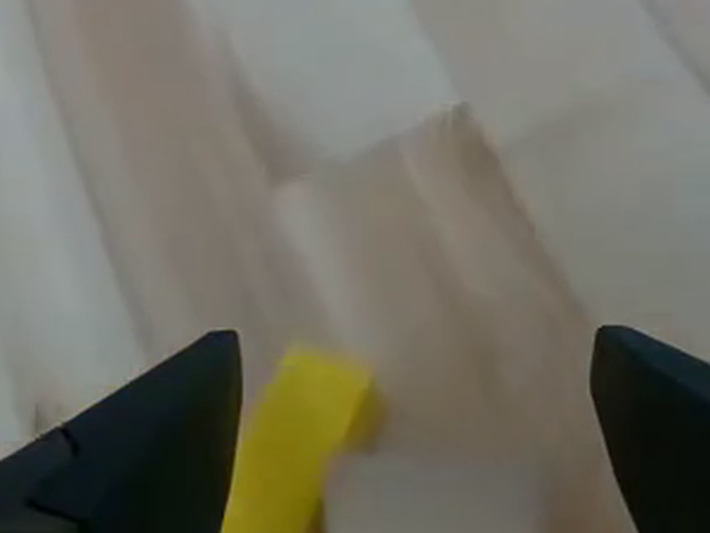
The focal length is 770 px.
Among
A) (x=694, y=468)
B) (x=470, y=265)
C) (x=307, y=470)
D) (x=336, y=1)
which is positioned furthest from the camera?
(x=336, y=1)

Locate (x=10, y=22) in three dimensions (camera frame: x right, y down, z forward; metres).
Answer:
(-0.081, -0.057, 0.176)

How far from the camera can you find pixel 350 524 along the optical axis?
0.122 metres

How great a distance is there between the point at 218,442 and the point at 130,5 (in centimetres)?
11.9

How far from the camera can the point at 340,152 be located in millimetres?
155

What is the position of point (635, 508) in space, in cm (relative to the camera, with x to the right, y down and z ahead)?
(3.4, 3.0, 9.6)

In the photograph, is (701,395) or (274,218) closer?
(701,395)

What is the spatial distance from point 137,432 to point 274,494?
0.053 m

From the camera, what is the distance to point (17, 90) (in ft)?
0.556

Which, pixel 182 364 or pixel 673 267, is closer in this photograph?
pixel 182 364

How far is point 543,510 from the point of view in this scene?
13.0cm

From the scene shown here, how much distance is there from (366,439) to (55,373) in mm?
62

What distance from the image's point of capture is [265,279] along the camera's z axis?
5.86 inches

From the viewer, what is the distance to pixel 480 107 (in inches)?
6.08

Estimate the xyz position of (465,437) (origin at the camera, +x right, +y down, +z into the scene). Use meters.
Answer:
(0.019, 0.030, 0.136)

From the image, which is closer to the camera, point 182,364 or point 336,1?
point 182,364

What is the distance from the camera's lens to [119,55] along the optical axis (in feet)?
0.555

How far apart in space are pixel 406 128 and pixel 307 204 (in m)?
0.025

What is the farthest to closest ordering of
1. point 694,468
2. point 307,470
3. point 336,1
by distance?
point 336,1 > point 307,470 > point 694,468

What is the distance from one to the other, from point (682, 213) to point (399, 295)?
55mm

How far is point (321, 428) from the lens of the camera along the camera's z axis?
4.88 inches

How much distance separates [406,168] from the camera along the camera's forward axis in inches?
6.00
